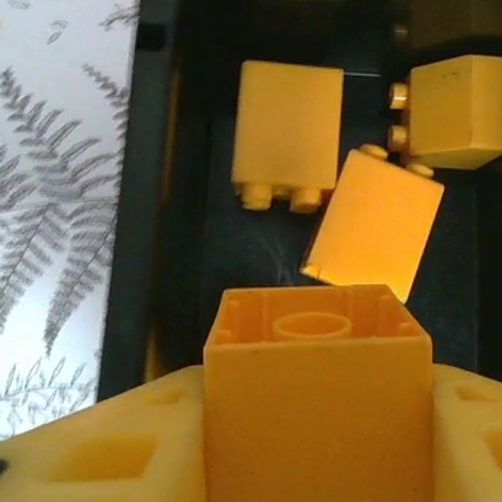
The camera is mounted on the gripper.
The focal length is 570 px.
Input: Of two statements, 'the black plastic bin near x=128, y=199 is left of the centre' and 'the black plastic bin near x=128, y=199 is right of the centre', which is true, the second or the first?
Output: the first
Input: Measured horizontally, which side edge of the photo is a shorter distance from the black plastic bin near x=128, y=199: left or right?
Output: left
